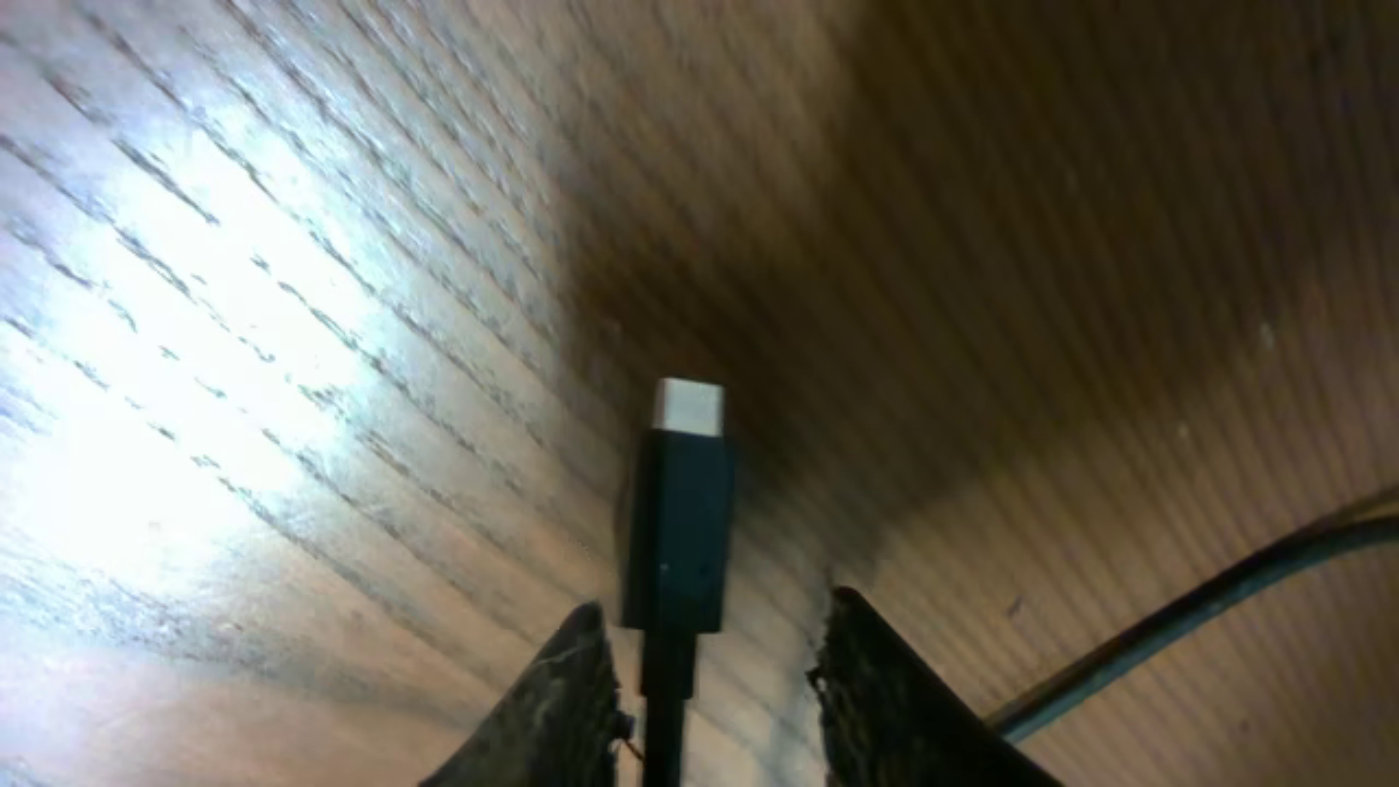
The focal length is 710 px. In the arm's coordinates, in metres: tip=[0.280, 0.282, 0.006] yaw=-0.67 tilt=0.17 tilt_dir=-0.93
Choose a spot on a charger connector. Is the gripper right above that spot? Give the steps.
Charger connector: at (680, 525)
Where the gripper would land: (691, 650)
Gap right in the picture ≈ -0.001 m
Gap up in the picture ≈ 0.019 m
Picture right, in the arm's axes = (cos(yaw), sin(yaw)) = (cos(-0.67), sin(-0.67)) = (0.784, -0.621)
Picture up, in the arm's axes = (-sin(yaw), cos(yaw)) = (0.621, 0.784)
Move = gap right * picture right + gap up * picture up = -0.001 * (0.784, -0.621) + 0.019 * (0.621, 0.784) = (0.011, 0.016) m
Goal = tip + move = (0.280, 0.282) + (0.011, 0.016) = (0.291, 0.298) m
Distance to move = sqrt(0.011^2 + 0.016^2) = 0.019 m
Lined up (within 0.02 m)? 0.019 < 0.02, so yes
